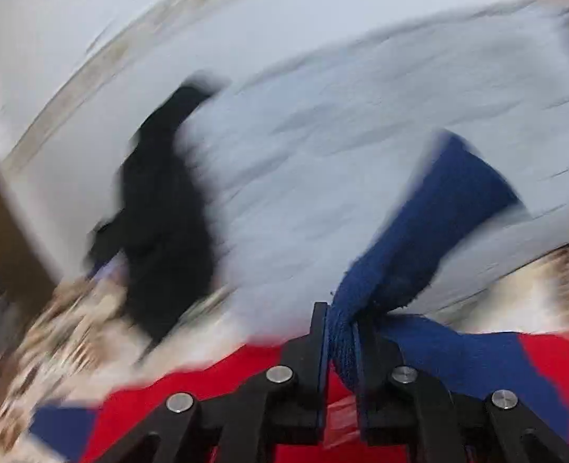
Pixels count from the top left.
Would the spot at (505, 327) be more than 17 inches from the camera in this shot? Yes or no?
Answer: no
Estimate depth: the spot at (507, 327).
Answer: 24.7 centimeters
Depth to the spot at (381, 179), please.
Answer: 31.9 centimeters
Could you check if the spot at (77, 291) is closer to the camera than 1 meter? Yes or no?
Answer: yes
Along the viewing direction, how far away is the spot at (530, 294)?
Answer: 25.2 centimeters
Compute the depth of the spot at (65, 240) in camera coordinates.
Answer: 118.0 centimeters
